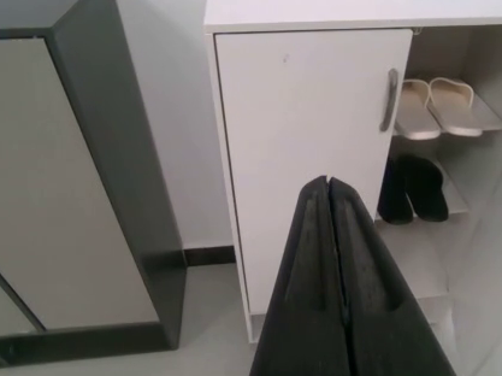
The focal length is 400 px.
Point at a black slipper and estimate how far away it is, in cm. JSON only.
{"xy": [424, 178], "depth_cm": 89.1}
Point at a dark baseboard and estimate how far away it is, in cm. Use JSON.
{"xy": [199, 256], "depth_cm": 117.2}
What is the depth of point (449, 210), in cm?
85.9
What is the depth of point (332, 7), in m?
0.512
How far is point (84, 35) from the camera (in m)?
0.558
